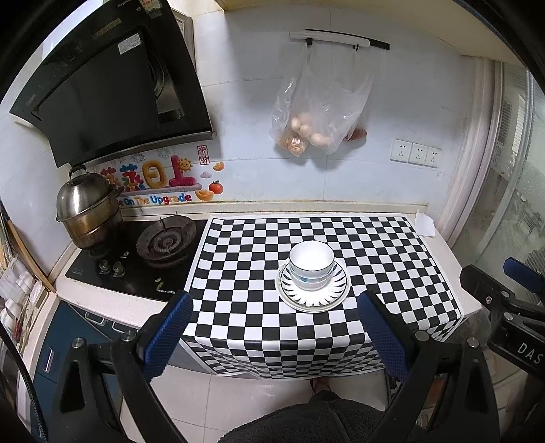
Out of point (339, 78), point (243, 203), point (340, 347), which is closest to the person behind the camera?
point (340, 347)

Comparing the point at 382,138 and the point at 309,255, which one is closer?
the point at 309,255

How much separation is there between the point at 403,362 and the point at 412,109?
2.668 ft

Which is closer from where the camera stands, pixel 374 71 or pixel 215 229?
pixel 374 71

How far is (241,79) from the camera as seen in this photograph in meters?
0.523

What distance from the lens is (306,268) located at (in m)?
0.461

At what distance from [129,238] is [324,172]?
82.9cm

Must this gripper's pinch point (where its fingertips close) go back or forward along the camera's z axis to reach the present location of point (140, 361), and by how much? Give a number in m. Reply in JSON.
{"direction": "back", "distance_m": 0.068}

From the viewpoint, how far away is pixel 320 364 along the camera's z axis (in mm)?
515

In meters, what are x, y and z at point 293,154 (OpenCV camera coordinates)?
(0.066, -0.270, 0.698)

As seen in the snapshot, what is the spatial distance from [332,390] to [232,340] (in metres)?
0.848

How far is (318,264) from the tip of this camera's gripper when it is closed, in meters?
0.352

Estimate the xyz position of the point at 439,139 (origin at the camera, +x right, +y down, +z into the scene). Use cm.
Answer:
(66.3, -37.2, 58.4)

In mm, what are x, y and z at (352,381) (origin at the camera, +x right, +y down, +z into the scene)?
(440, 837, 893)

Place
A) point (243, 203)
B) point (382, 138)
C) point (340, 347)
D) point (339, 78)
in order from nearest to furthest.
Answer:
point (340, 347) → point (339, 78) → point (382, 138) → point (243, 203)

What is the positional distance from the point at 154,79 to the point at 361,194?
2.762 ft

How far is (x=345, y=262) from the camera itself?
2.041 ft

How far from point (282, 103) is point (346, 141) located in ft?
0.920

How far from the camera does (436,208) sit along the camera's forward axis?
78.1 cm

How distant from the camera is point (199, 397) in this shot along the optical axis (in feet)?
2.741

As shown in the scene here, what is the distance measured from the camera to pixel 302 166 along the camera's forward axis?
0.727 metres

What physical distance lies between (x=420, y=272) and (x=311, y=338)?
429 mm

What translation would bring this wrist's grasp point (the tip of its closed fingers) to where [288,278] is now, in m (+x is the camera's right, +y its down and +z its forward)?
(0.039, 0.090, 0.424)

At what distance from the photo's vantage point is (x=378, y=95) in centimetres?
52.5

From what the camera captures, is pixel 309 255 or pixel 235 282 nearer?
pixel 309 255

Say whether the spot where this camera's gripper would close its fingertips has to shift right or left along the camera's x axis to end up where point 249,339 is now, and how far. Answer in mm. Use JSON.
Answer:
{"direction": "left", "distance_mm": 57}

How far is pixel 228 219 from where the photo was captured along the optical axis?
0.810 meters
